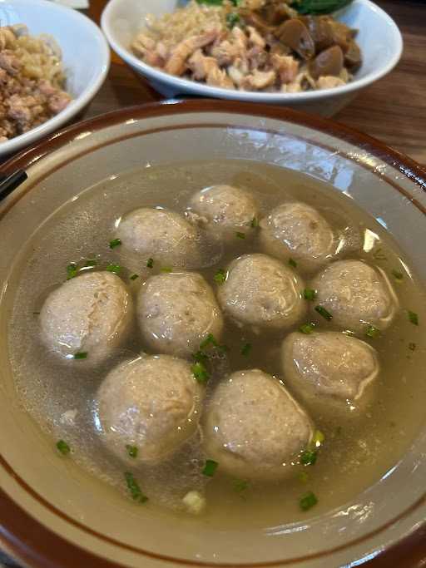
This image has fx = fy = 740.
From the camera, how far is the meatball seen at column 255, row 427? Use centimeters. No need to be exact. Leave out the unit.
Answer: 26
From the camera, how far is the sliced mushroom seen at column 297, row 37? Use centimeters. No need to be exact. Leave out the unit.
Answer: 41
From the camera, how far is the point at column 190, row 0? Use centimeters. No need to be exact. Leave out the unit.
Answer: 45
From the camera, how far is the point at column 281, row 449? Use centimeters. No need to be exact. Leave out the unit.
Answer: 26
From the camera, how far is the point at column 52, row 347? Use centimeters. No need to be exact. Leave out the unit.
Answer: 28
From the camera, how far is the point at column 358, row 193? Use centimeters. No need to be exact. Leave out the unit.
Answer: 33
